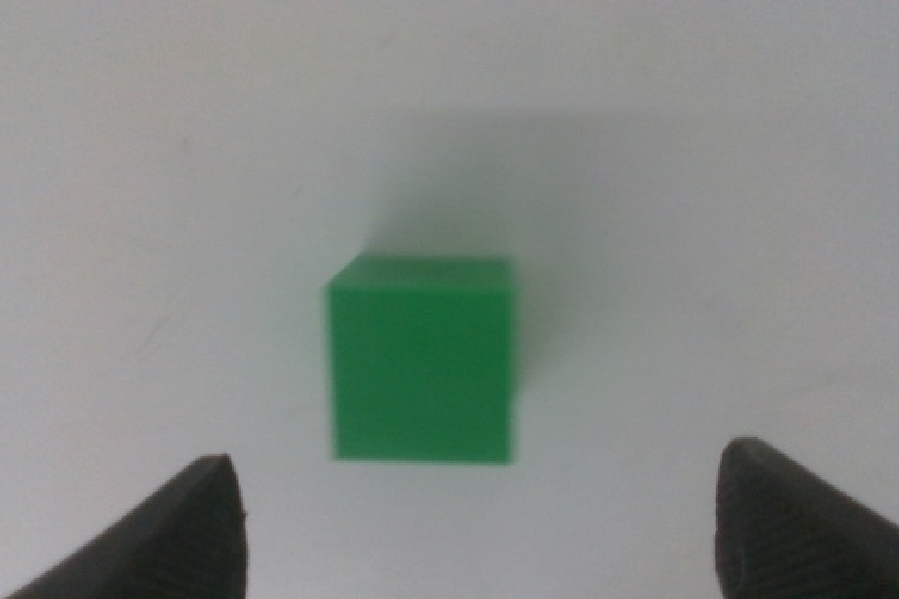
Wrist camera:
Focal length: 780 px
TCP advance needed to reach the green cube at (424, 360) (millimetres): 85
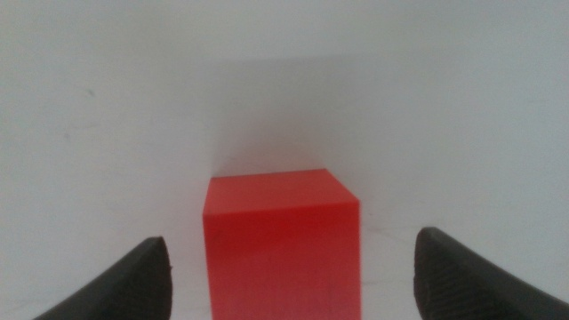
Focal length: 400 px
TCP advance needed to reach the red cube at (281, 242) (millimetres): 14
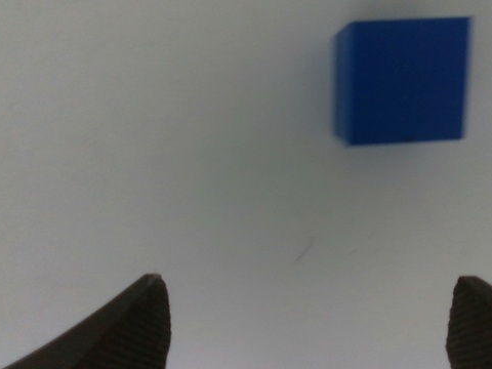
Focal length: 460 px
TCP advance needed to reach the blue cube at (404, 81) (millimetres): 104
